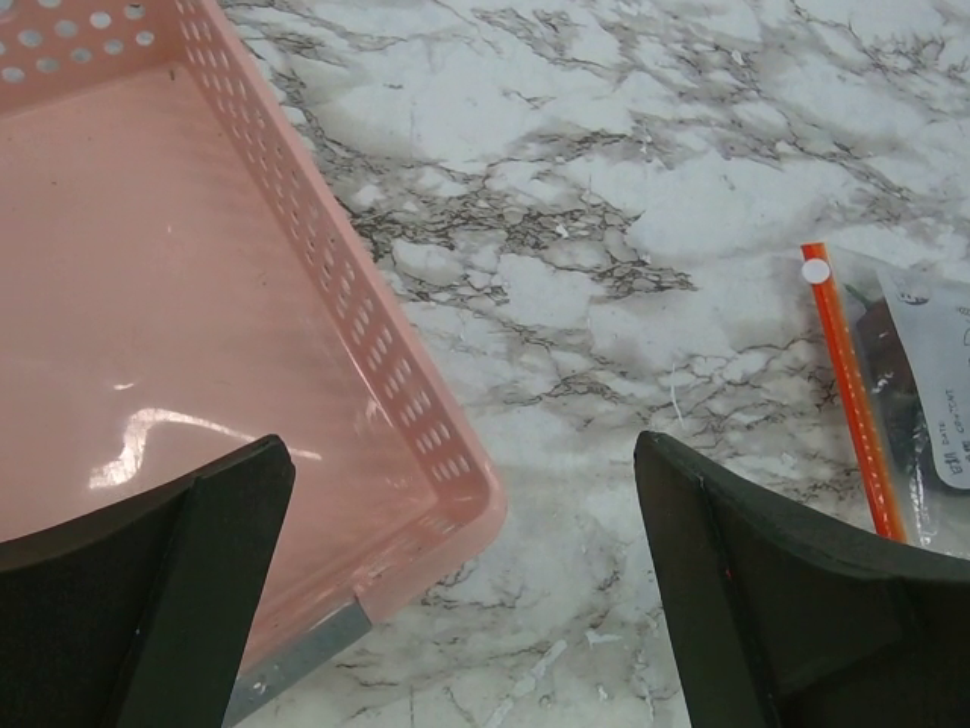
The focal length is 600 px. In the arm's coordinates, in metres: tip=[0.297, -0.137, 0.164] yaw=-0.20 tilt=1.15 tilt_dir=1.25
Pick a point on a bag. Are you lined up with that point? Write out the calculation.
Bag: pixel (898, 325)
Going straight down, the gripper lands at: (394, 487)
Gap right in the picture ≈ 0.278 m
Gap up in the picture ≈ 0.090 m
Picture right, in the arm's axes = (cos(yaw), sin(yaw)) = (cos(-0.20), sin(-0.20)) = (0.980, -0.199)
Picture up, in the arm's axes = (-sin(yaw), cos(yaw)) = (0.199, 0.980)
Move = gap right × picture right + gap up × picture up = 0.278 × (0.980, -0.199) + 0.090 × (0.199, 0.980) = (0.290, 0.033) m
New position = tip + move = (0.297, -0.137) + (0.290, 0.033) = (0.587, -0.104) m
Length of the move = √(0.290² + 0.033²) = 0.292 m
Lined up (within 0.02 m)? 0.292 ≥ 0.02, so no
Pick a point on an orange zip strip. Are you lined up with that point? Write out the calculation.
Orange zip strip: pixel (876, 478)
Going straight down, the gripper lands at: (394, 487)
Gap right in the picture ≈ 0.257 m
Gap up in the picture ≈ 0.004 m
Picture right, in the arm's axes = (cos(yaw), sin(yaw)) = (cos(-0.20), sin(-0.20)) = (0.980, -0.199)
Picture up, in the arm's axes = (-sin(yaw), cos(yaw)) = (0.199, 0.980)
Move = gap right × picture right + gap up × picture up = 0.257 × (0.980, -0.199) + 0.004 × (0.199, 0.980) = (0.253, -0.047) m
New position = tip + move = (0.297, -0.137) + (0.253, -0.047) = (0.550, -0.184) m
Length of the move = √(0.253² + (-0.047)²) = 0.257 m
Lined up (within 0.02 m)? 0.257 ≥ 0.02, so no
